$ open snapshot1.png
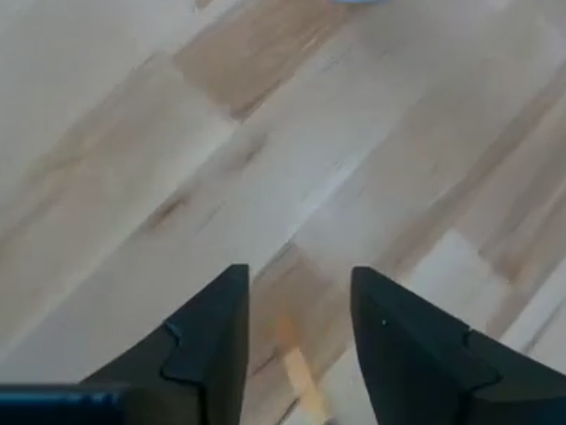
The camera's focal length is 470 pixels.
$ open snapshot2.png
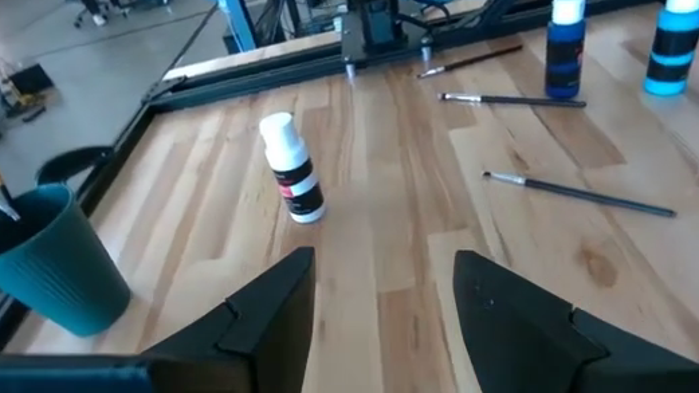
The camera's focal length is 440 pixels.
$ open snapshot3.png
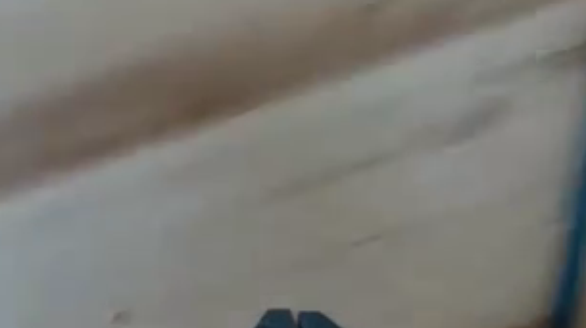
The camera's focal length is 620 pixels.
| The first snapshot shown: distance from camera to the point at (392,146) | 19 cm |
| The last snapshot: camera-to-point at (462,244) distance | 12 cm |
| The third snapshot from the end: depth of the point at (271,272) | 18 cm |
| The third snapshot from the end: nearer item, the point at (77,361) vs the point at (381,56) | the point at (77,361) |
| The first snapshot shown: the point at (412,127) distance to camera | 20 cm |
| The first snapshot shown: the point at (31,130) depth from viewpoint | 17 cm |
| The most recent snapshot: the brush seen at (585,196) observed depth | 12 cm |
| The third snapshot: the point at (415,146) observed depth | 12 cm |
